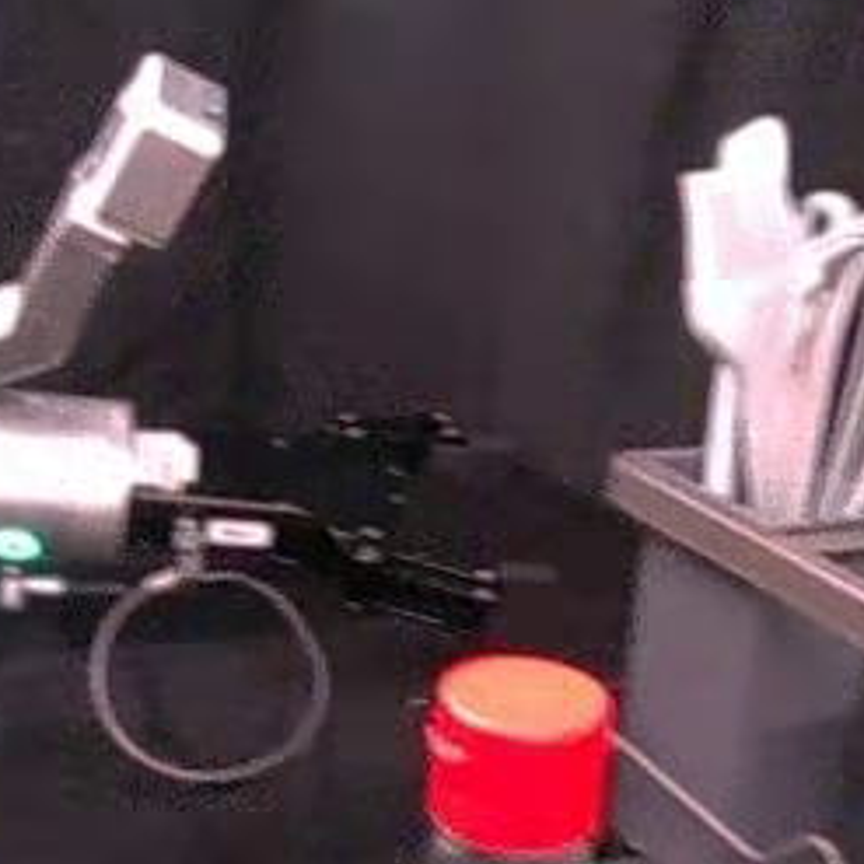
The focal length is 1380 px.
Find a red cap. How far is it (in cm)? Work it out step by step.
Position in the image: (519, 722)
Edges: (521, 659), (521, 851)
Apparent span = 851 - 659 = 192 px
Actual span ≈ 3.3 cm
Depth = focal length · actual span / apparent span = 1380 · 3.3 / 192 = 23.7 cm
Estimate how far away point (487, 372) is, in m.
1.001
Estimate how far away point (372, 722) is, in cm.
56.7
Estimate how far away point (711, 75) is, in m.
0.956
